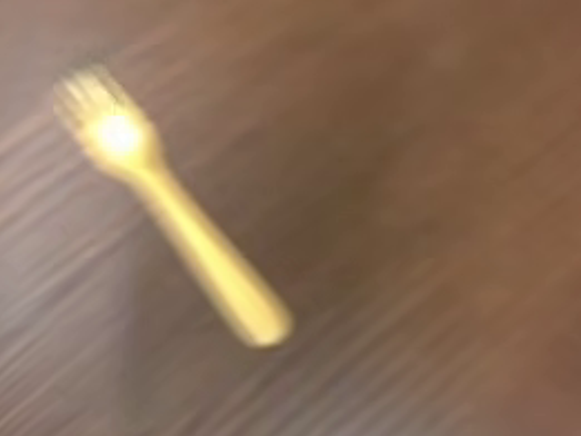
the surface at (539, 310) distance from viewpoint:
38.9 cm
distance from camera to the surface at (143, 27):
34.3 cm
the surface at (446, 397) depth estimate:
38.1 cm
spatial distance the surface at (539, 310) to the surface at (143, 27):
24.5 cm
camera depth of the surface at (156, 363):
35.1 cm
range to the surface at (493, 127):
38.0 cm
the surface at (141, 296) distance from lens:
34.8 cm
